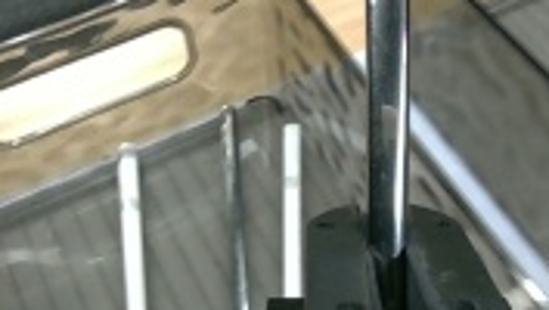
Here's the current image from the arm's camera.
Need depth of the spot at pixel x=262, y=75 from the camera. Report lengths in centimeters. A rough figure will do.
30
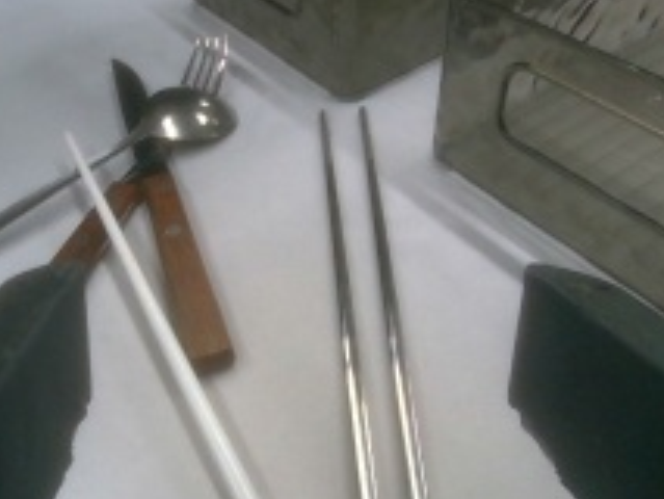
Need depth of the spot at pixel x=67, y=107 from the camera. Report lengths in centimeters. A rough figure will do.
33
